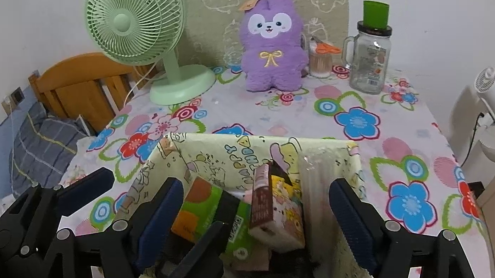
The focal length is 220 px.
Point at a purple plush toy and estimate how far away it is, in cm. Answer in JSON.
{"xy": [274, 60], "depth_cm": 41.4}
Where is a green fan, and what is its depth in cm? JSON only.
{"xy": [136, 15], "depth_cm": 29.6}
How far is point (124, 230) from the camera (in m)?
0.068
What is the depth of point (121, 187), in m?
0.287
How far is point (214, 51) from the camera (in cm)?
56.6
